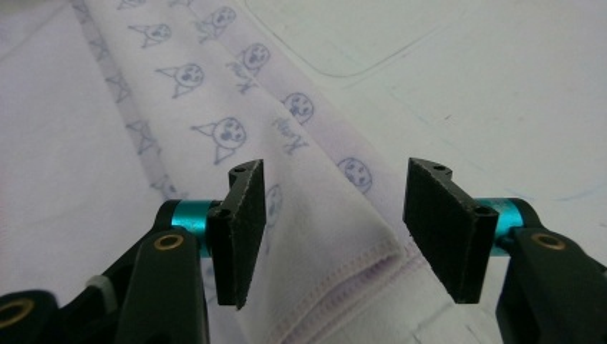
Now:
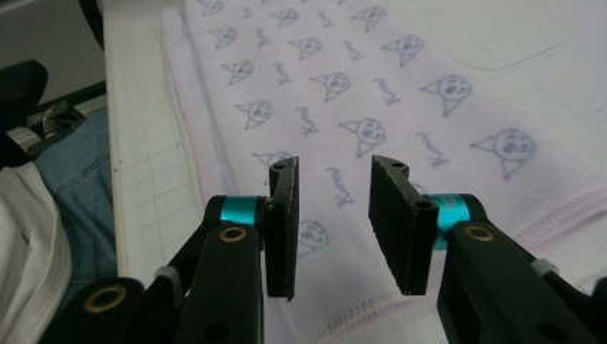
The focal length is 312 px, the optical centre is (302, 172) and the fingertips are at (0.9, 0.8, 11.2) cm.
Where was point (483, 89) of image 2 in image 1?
[326, 110]
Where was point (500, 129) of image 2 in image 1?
[340, 157]
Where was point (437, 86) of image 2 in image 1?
[282, 105]
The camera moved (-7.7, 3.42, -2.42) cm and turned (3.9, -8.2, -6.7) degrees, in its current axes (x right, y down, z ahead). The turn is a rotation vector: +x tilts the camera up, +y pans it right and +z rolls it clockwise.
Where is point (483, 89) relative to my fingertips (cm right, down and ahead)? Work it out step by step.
Same point in image 1: (326, 110)
Lens distortion: small
With the camera's turn undone = (326, 110) rotated by (-3.9, 8.2, 6.7) degrees = (377, 137)
Parallax in x = 377 - 483 = -106 px
Pixels from centre = 377 - 302 = 75 px
Depth = (focal length * move right - pixels from centre * move ahead) / parallax = (312 * (-7.7) - 75 * (-2.42)) / (-106) = (-2402.4 - (-181.5)) / (-106) = -2220.9 / (-106) = 21.0 cm
Right of the camera: about 12.4 cm
Down from the camera: about -5.6 cm
Offset = (right, down, depth) - fingertips = (12.4, -5.6, 21.0) - (0.9, 0.8, 11.2) = (11.5, -6.4, 9.8) cm
Would closing now pinch that exact spot? no
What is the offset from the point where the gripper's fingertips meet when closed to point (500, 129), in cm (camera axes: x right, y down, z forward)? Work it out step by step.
Same point in image 1: (340, 157)
Lens distortion: small
With the camera's turn undone = (340, 157) rotated by (-3.9, 8.2, 6.7) degrees = (387, 185)
Parallax in x = 387 - 500 = -113 px
Pixels from centre = 387 - 302 = 85 px
Depth = (focal length * move right - pixels from centre * move ahead) / parallax = (312 * (-7.7) - 85 * (-2.42)) / (-113) = (-2402.4 - (-205.7)) / (-113) = -2196.7 / (-113) = 19.4 cm
Right of the camera: about 12.5 cm
Down from the camera: about -2.7 cm
Offset = (right, down, depth) - fingertips = (12.5, -2.7, 19.4) - (0.9, 0.8, 11.2) = (11.6, -3.5, 8.2) cm
Would closing now pinch that exact spot? no
